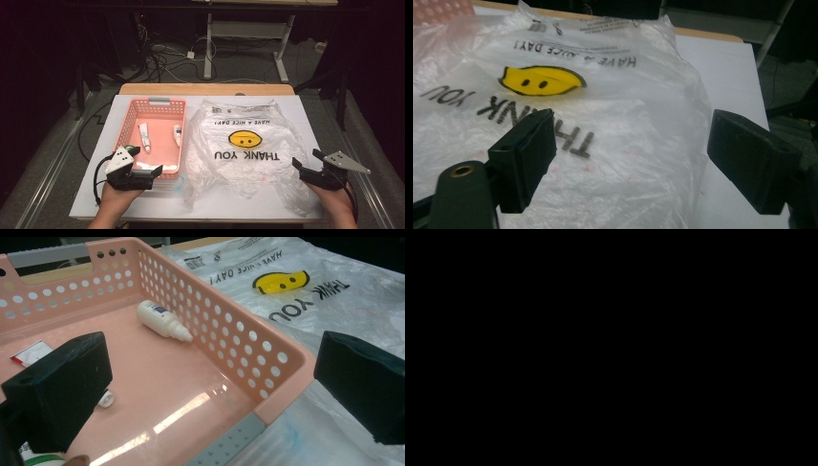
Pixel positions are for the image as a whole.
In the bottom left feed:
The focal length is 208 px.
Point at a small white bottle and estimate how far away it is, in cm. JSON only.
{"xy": [162, 320], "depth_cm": 24.4}
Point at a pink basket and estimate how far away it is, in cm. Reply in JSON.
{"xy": [248, 345], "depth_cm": 18.0}
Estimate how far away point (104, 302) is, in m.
0.304
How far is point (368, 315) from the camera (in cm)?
32.7
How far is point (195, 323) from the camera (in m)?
0.235
